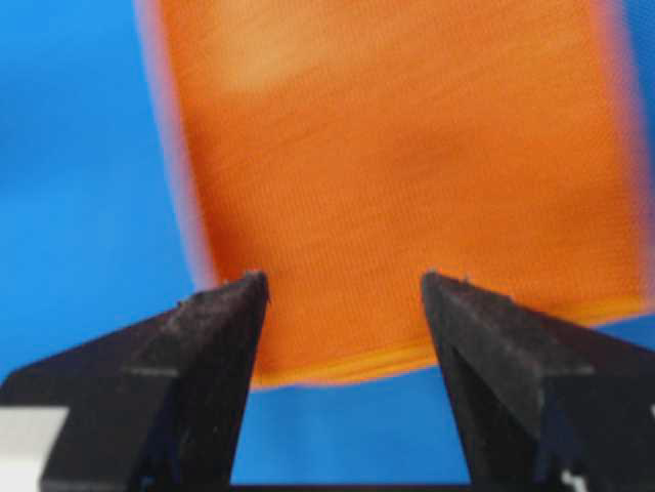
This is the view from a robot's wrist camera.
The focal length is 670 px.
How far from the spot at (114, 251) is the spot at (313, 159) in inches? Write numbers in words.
three inches
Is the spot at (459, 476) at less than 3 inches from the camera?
nope
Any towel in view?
yep
